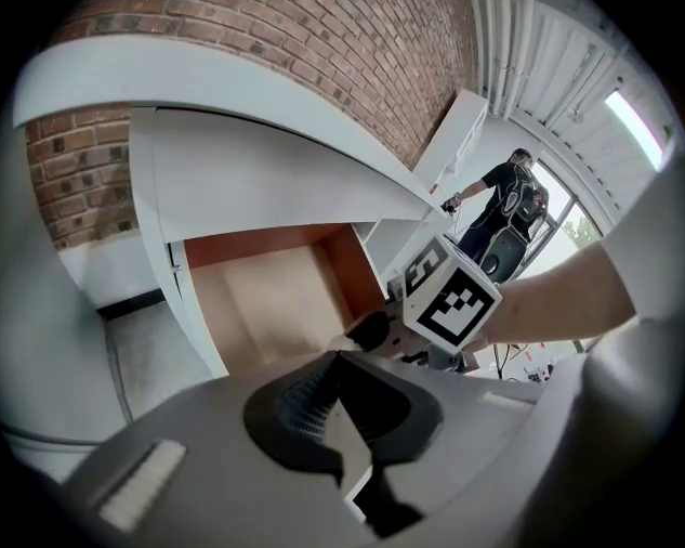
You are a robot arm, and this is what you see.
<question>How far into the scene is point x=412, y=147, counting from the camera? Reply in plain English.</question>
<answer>Along the camera's viewing axis, point x=412, y=147 is 1.145 m out.</answer>
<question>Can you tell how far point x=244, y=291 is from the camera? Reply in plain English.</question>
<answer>In this image, the depth of point x=244, y=291 is roughly 0.220 m.</answer>
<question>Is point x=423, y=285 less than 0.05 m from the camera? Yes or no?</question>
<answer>no</answer>
